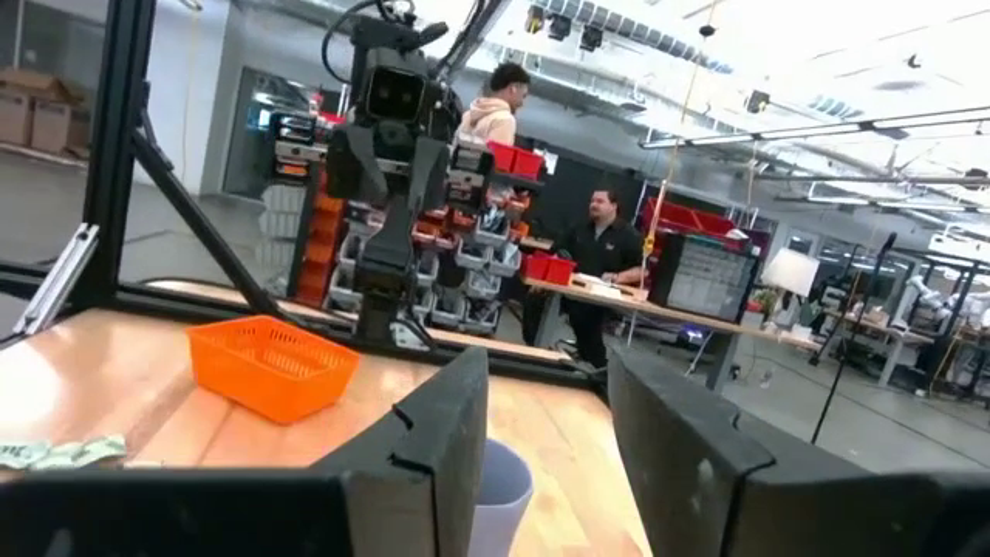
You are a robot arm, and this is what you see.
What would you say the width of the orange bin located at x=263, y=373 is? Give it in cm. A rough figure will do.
It measures about 16 centimetres.
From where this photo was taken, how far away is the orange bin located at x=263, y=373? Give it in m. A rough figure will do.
About 0.47 metres from the camera.
